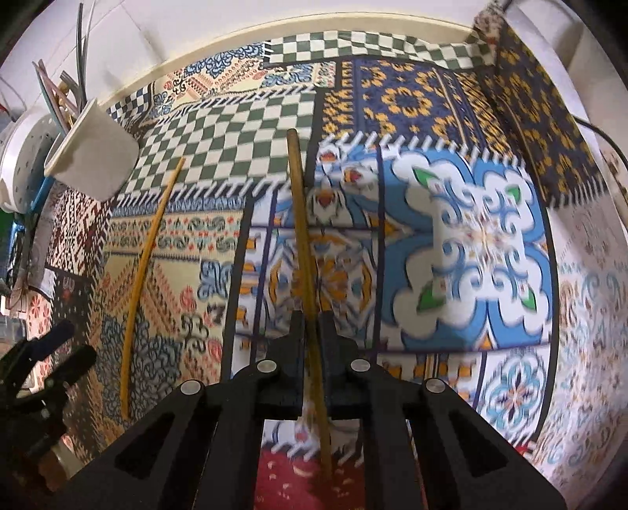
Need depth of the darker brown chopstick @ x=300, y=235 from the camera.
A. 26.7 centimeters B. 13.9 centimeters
B
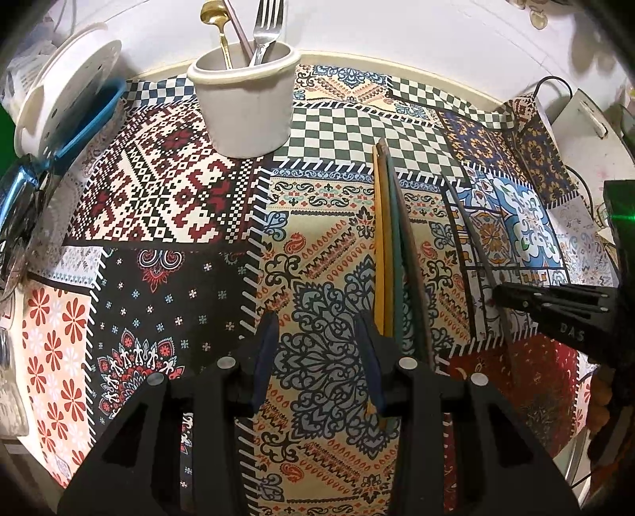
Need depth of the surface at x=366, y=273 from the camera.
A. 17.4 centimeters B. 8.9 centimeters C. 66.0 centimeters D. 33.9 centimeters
A
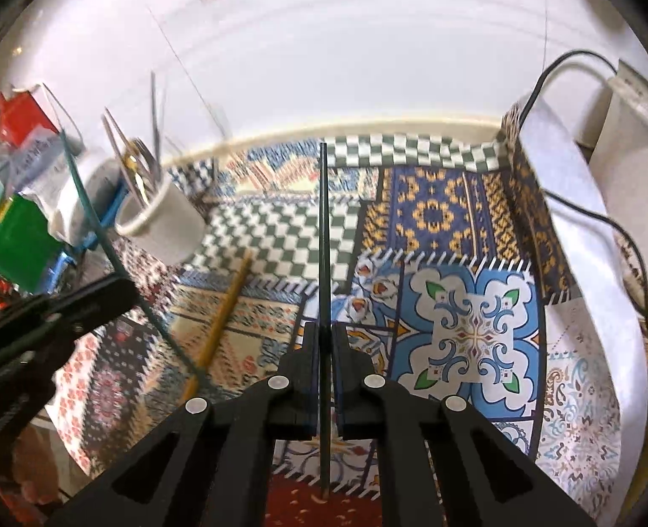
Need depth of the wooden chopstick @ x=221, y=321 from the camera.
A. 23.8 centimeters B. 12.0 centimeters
A
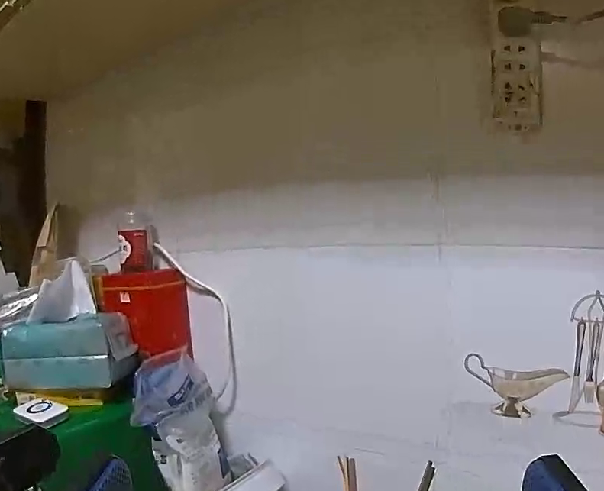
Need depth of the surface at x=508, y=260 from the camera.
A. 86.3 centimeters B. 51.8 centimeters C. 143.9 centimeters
B
